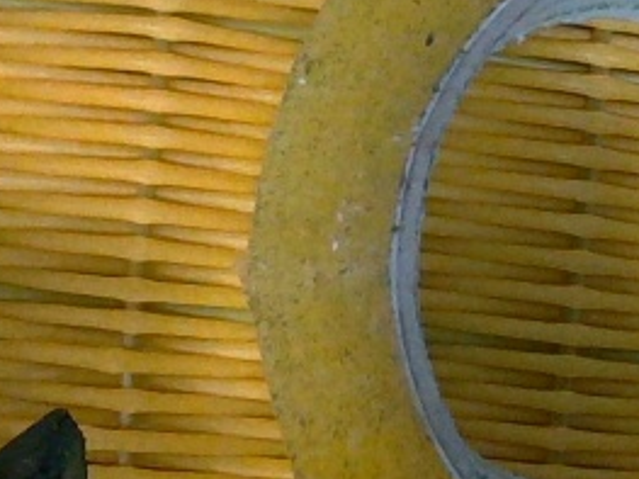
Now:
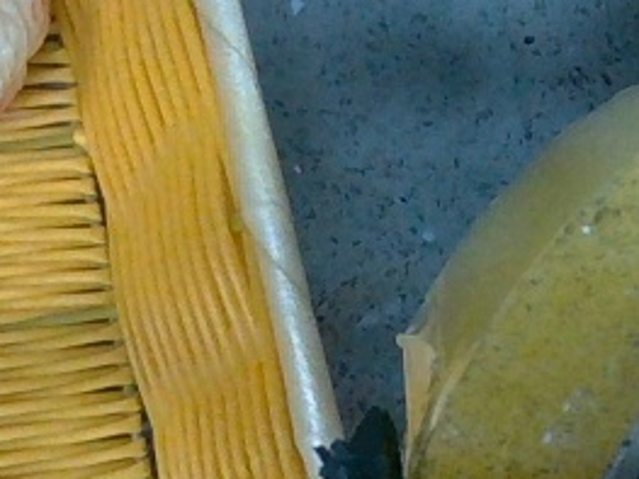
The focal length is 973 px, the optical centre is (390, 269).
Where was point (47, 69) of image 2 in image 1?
out of view
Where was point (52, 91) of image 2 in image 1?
out of view
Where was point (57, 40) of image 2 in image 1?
out of view
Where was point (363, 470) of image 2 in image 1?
on the gripper
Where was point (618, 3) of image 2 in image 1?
out of view
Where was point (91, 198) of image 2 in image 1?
out of view
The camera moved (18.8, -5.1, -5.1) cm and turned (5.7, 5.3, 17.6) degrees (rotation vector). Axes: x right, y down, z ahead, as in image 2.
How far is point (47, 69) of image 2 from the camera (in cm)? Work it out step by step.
In image 1: out of view, so can't triangulate
Depth: about 23.4 cm
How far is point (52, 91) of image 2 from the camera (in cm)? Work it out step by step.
In image 1: out of view, so can't triangulate
Depth: about 23.5 cm
